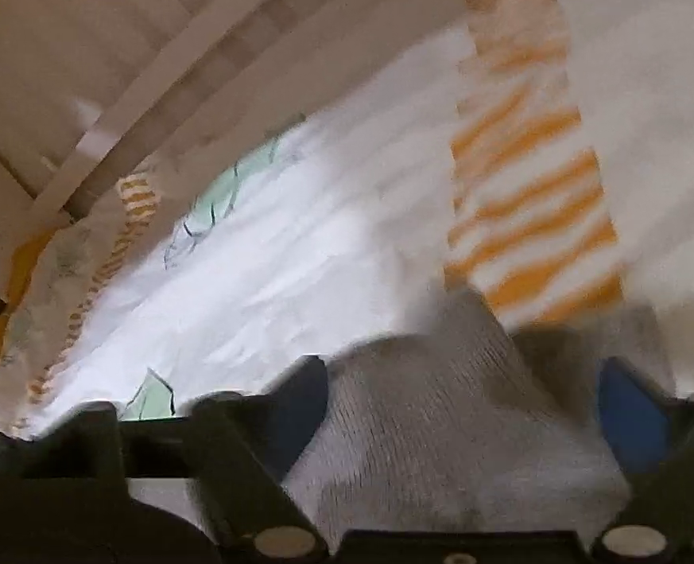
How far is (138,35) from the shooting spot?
102.3 cm

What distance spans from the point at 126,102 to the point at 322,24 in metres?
0.450

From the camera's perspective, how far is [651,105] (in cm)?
24.8

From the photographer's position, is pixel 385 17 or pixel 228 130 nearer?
pixel 385 17

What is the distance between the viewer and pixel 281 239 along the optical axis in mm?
486

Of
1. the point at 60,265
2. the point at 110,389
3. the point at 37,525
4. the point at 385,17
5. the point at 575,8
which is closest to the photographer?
the point at 37,525

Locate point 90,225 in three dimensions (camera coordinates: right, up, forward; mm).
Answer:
(-556, 109, 1195)

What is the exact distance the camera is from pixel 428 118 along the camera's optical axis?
1.407ft

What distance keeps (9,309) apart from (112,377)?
76.3 cm

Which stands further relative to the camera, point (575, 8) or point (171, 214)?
point (171, 214)

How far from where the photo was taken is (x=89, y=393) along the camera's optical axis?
2.059 feet

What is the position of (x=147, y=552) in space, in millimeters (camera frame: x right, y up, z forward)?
(-23, -29, 57)

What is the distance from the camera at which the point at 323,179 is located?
494 millimetres

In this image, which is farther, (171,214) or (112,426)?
(171,214)

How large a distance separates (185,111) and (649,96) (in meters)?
0.992

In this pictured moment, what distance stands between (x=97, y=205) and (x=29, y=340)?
1.154 feet

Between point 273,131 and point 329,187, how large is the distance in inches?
14.73

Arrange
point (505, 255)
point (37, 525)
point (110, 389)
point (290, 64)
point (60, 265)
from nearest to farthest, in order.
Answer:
point (37, 525), point (505, 255), point (110, 389), point (290, 64), point (60, 265)

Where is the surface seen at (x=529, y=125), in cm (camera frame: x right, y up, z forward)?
(10.1, 8.9, 31.7)

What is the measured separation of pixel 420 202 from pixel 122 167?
1.024 m

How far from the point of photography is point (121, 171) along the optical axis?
1.214 metres

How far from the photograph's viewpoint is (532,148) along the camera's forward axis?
30.1cm

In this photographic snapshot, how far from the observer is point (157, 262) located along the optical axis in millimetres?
807
